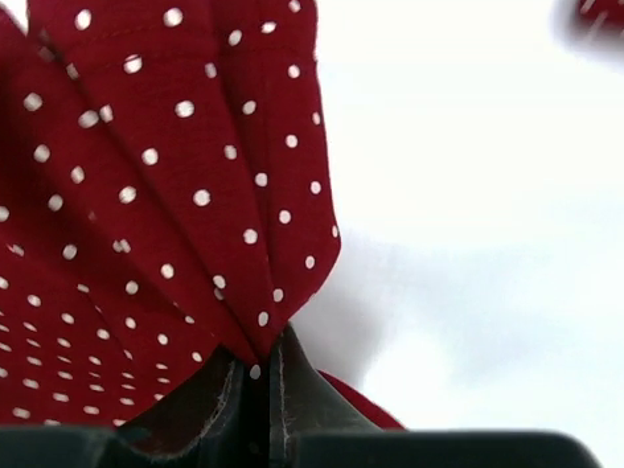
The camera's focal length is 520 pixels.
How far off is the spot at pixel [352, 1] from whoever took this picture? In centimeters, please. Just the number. 20.5
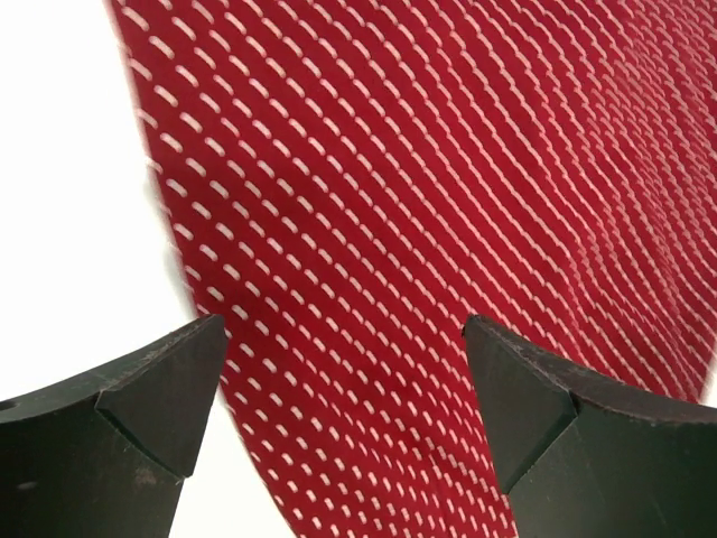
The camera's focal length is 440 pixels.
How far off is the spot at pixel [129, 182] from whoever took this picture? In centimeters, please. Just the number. 18.9
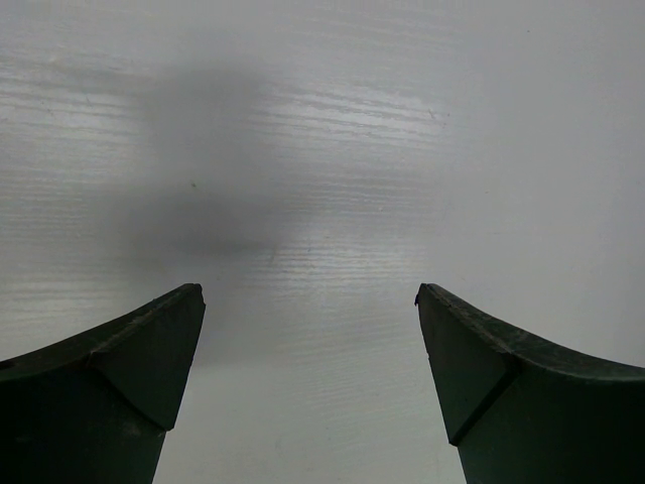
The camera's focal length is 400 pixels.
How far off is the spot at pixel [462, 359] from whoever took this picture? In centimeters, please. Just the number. 10.5
